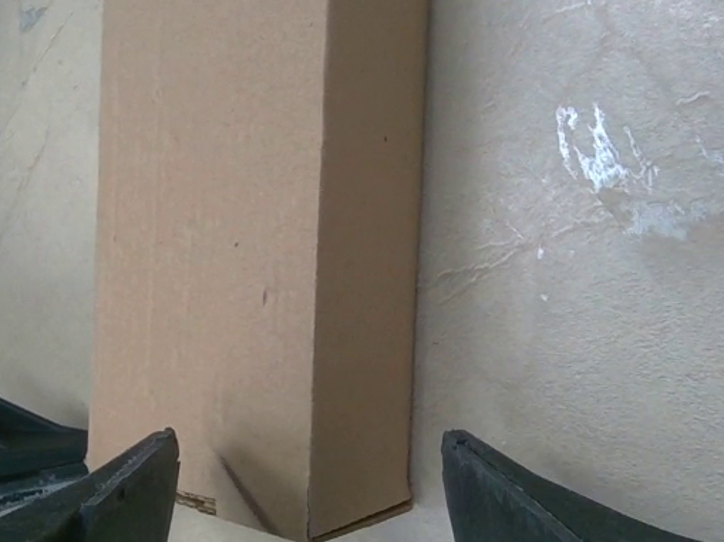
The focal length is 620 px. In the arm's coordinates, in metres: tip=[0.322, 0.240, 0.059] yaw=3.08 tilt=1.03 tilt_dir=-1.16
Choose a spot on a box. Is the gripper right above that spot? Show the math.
Box: pixel (263, 61)
Going straight down, the gripper lands at: (310, 429)
Error right in the picture ≈ -0.011 m
Error up in the picture ≈ 0.092 m
Picture right, in the arm's axes = (cos(yaw), sin(yaw)) = (cos(3.08), sin(3.08)) = (-0.998, 0.062)
Picture up, in the arm's axes = (-sin(yaw), cos(yaw)) = (-0.062, -0.998)
Move = error right * picture right + error up * picture up = -0.011 * (-0.998, 0.062) + 0.092 * (-0.062, -0.998) = (0.005, -0.092) m
Target = tip + move = (0.322, 0.240) + (0.005, -0.092) = (0.327, 0.148) m
Length of the move = sqrt(0.005^2 + (-0.092)^2) = 0.092 m
Lined up (within 0.02 m)? 0.092 >= 0.02, so no
